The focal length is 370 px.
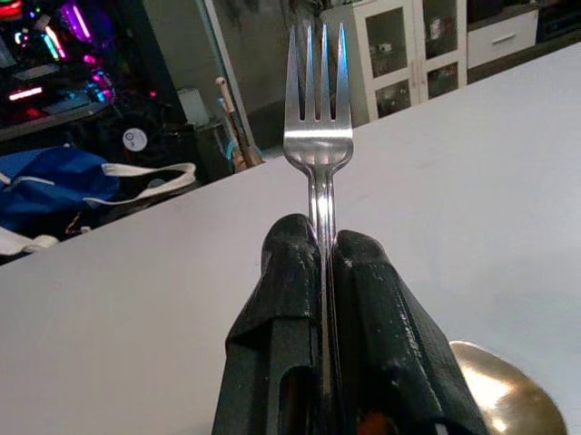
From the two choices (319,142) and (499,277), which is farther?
(499,277)

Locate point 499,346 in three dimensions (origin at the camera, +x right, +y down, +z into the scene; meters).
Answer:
(0.121, 0.076, 0.216)

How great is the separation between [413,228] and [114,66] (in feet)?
3.317

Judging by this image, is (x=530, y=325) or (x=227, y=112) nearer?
(x=530, y=325)

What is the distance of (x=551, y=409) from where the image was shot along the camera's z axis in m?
0.172

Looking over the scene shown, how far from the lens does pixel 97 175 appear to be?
2.306 feet

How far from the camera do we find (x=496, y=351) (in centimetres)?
21.5

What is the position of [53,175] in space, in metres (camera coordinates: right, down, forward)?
(-0.430, -0.074, 0.654)

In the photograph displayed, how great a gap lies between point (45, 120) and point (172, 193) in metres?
0.407

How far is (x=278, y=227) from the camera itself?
9.7 cm

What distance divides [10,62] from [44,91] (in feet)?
0.311

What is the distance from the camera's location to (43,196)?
0.618 meters

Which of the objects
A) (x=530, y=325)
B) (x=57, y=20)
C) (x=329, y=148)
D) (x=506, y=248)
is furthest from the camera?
(x=57, y=20)

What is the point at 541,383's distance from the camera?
19.3cm

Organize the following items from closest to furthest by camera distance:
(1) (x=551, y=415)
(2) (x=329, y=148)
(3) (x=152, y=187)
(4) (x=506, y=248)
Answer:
(2) (x=329, y=148) < (1) (x=551, y=415) < (4) (x=506, y=248) < (3) (x=152, y=187)

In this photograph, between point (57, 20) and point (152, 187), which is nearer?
point (152, 187)

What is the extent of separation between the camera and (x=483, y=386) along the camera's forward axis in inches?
7.41

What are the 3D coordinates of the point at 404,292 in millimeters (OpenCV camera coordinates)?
(20, 14, 68)

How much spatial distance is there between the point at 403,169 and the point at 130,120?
2.091 feet

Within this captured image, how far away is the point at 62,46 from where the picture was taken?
0.962 meters

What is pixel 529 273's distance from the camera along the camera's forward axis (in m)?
0.260

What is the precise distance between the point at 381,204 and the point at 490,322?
18.3 centimetres

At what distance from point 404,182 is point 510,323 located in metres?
0.222
